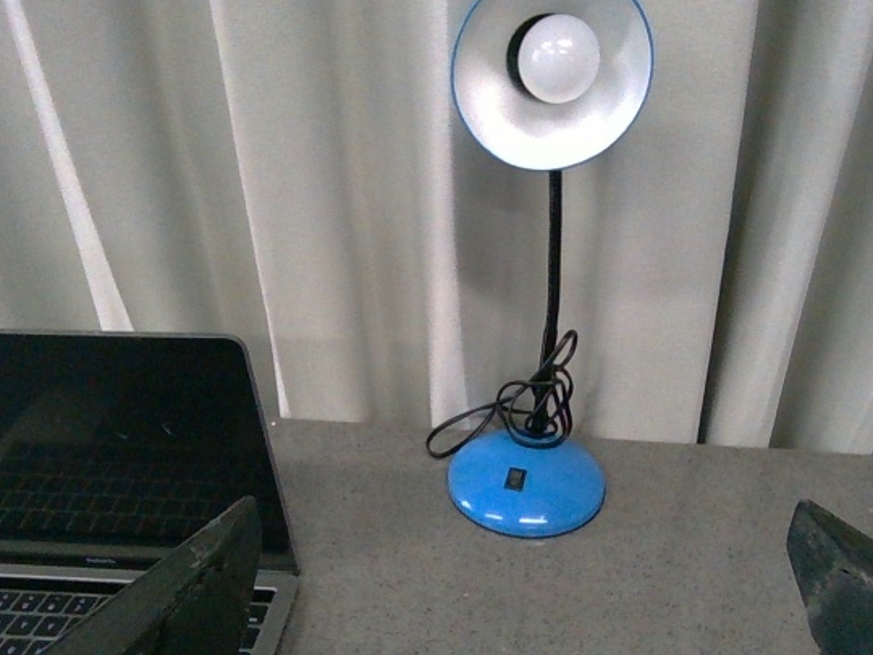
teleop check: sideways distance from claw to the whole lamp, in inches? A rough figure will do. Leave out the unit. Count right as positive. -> 2
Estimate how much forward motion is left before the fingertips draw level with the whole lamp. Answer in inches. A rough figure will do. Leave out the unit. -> 13
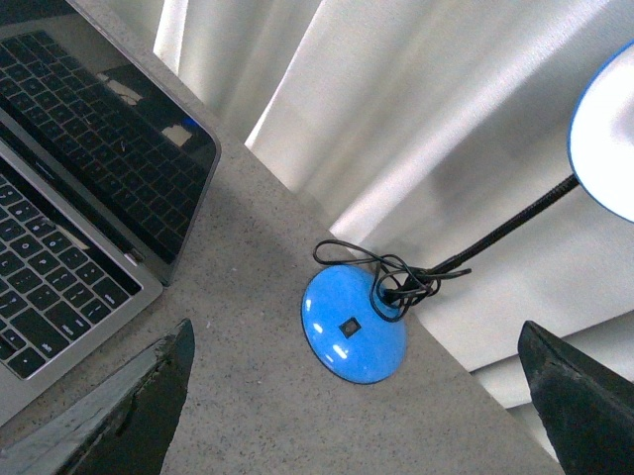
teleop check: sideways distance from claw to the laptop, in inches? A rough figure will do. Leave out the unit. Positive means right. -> -7
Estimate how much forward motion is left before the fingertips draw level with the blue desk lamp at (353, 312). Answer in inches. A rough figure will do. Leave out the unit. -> 10
